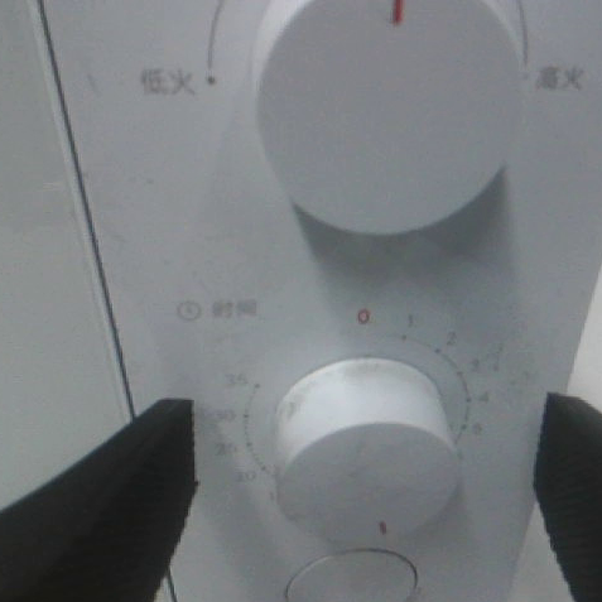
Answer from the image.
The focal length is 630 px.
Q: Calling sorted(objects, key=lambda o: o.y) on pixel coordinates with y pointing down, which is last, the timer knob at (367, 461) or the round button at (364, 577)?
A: the round button
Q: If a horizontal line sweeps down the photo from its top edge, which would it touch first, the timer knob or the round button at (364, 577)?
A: the timer knob
